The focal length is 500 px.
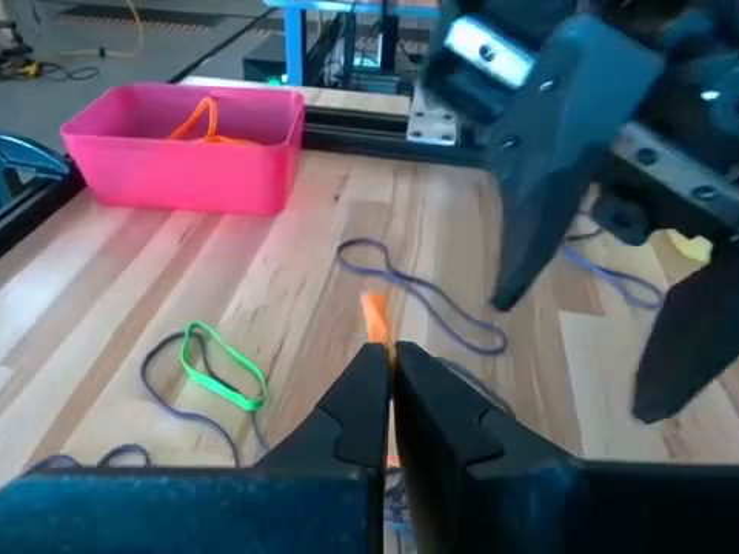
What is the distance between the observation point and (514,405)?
11.27 inches

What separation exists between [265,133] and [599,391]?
0.37 metres

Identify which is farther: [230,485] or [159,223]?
[159,223]

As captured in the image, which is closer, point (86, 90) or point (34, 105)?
point (34, 105)

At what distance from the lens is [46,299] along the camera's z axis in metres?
0.33

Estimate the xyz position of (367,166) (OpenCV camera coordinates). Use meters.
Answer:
(-0.003, -0.110, 0.501)

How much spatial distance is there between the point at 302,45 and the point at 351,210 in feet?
3.99

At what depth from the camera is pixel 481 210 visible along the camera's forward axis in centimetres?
45.0

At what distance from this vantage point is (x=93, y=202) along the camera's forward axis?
42.4 centimetres

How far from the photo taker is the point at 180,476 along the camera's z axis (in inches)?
1.33

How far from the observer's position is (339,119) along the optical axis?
55.1 centimetres

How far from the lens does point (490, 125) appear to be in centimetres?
18.5

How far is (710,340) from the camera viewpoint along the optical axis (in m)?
0.12

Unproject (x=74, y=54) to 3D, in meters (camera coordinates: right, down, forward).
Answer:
(-2.062, -1.557, 3.377)

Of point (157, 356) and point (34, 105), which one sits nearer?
point (157, 356)

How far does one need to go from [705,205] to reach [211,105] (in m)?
0.43

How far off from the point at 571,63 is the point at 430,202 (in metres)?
0.32
